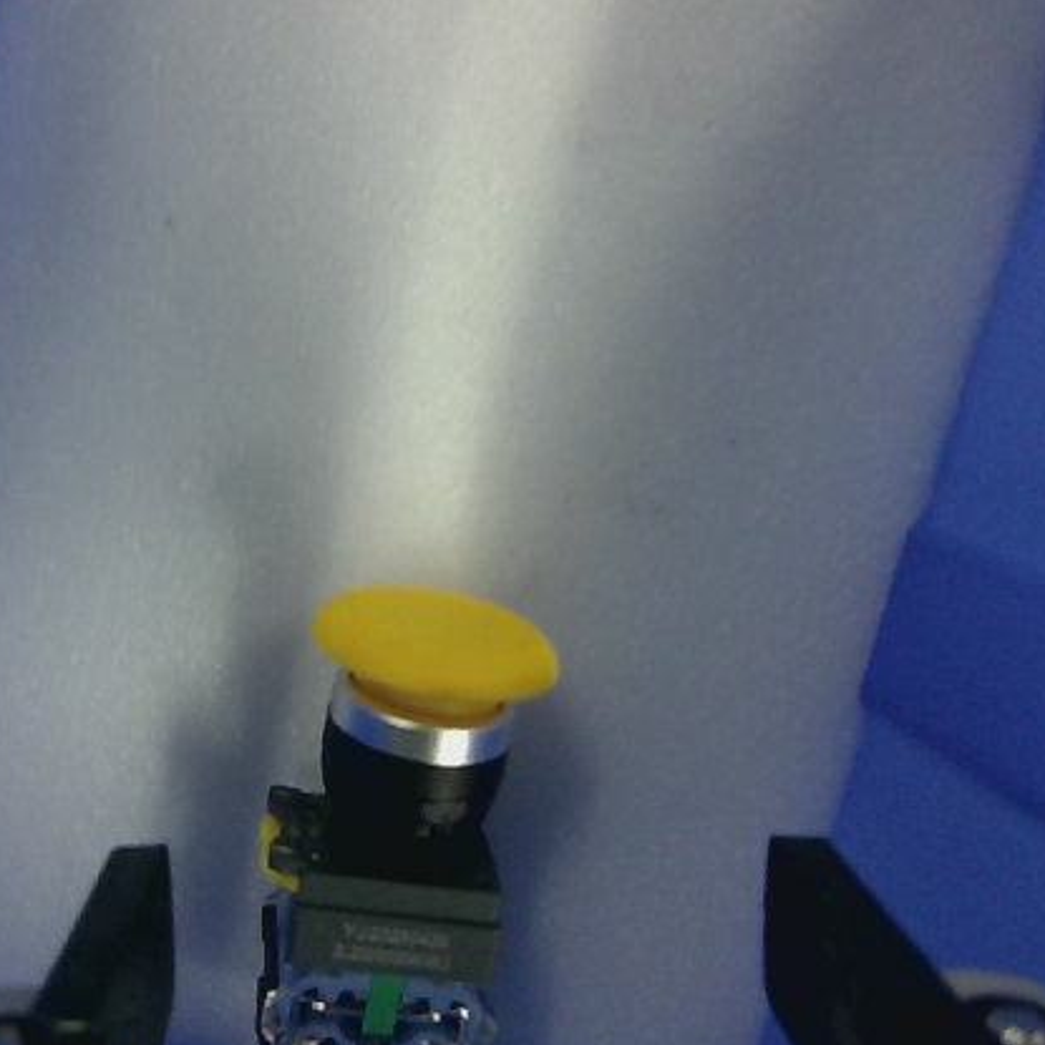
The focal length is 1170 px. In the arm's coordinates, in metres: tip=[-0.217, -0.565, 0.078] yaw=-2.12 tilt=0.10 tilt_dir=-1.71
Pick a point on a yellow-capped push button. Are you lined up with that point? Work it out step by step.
Yellow-capped push button: at (424, 791)
Going straight down, the gripper lands at: (443, 829)
Offset right in the picture ~ -0.003 m
Offset up in the picture ~ 0.006 m
Picture right, in the arm's axes = (cos(yaw), sin(yaw)) = (cos(-2.12), sin(-2.12)) = (-0.522, -0.853)
Picture up, in the arm's axes = (-sin(yaw), cos(yaw)) = (0.853, -0.522)
Move = offset right * picture right + offset up * picture up = -0.003 * (-0.522, -0.853) + 0.006 * (0.853, -0.522) = (0.007, -0.001) m
Goal = tip + move = (-0.217, -0.565) + (0.007, -0.001) = (-0.210, -0.566) m
Distance to move = sqrt(0.007**2 + (-0.001)**2) = 0.007 m
Lined up (within 0.02 m)? 0.007 < 0.02, so yes
